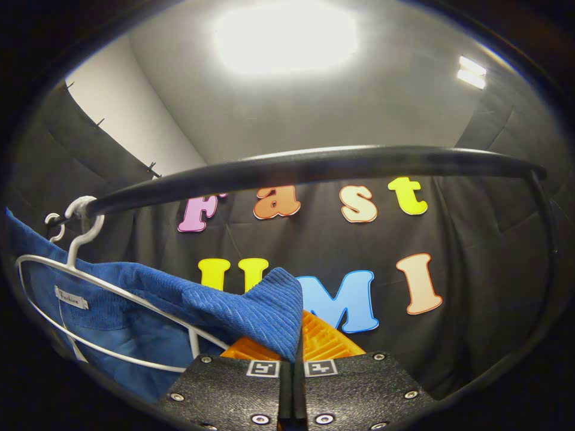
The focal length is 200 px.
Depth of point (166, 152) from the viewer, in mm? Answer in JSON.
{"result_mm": 1649}
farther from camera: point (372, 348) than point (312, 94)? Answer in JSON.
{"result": false}
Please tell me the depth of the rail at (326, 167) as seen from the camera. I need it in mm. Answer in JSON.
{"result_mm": 72}
